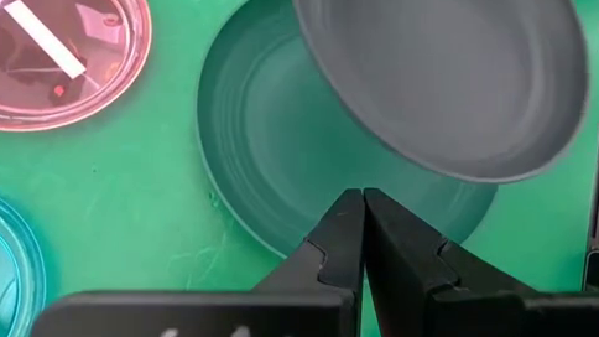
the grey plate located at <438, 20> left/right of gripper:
right
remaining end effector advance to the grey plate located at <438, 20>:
18 centimetres
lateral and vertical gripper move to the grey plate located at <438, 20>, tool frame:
7 centimetres right; 4 centimetres up
